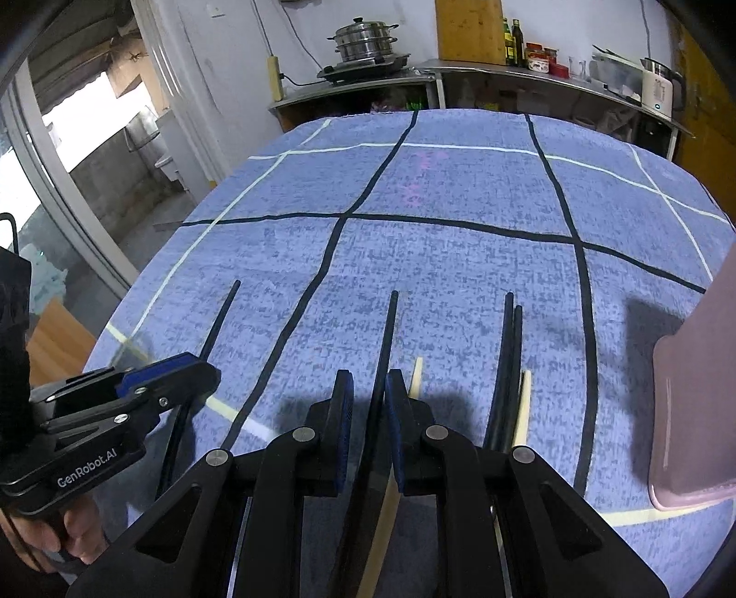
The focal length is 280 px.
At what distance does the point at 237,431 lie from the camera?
0.12 metres

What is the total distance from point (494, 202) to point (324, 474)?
20.0cm

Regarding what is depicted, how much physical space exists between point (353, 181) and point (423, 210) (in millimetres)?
86

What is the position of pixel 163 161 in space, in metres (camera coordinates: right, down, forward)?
(-1.632, -1.203, 1.625)

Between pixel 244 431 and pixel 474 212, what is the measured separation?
19.7 centimetres

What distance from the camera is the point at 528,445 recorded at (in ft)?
0.30

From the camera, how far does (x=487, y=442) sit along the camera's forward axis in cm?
9.9

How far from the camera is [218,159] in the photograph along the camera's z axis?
94.0 centimetres

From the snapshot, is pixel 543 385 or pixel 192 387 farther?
pixel 192 387

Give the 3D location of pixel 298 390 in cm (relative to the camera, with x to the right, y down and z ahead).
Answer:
(-3.3, 4.0, 13.4)

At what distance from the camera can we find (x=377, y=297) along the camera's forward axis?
0.513ft

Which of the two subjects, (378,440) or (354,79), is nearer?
(378,440)

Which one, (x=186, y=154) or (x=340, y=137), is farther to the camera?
(x=186, y=154)

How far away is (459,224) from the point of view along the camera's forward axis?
0.17 meters

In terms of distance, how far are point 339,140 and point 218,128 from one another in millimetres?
891

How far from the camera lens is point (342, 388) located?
0.10 metres

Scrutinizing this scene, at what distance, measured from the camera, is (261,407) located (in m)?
0.13
